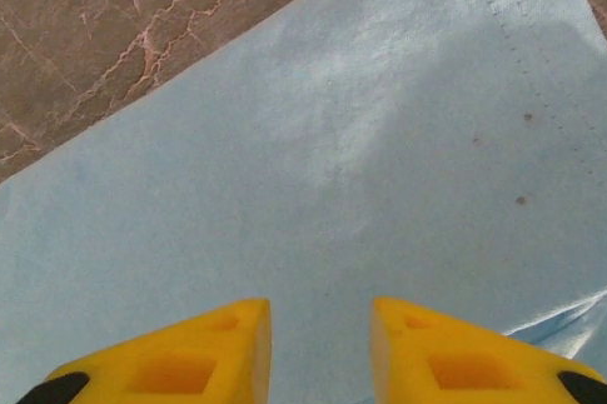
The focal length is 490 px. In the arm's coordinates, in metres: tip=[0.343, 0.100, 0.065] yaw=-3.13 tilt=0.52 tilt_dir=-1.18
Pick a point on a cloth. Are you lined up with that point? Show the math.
Cloth: pixel (432, 134)
Going straight down, the gripper lands at: (355, 261)
Error right in the picture ≈ 0.022 m
Error up in the picture ≈ 0.037 m
Picture right, in the arm's axes = (cos(yaw), sin(yaw)) = (cos(-3.13), sin(-3.13)) = (-1.000, -0.012)
Picture up, in the arm's axes = (-sin(yaw), cos(yaw)) = (0.012, -1.000)
Move = error right · picture right + error up · picture up = 0.022 · (-1.000, -0.012) + 0.037 · (0.012, -1.000) = (-0.022, -0.037) m
Target = tip + move = (0.343, 0.100) + (-0.022, -0.037) = (0.321, 0.063) m
Length of the move = √((-0.022)² + (-0.037)²) = 0.043 m
Lined up (within 0.02 m)? 0.043 ≥ 0.02, so no
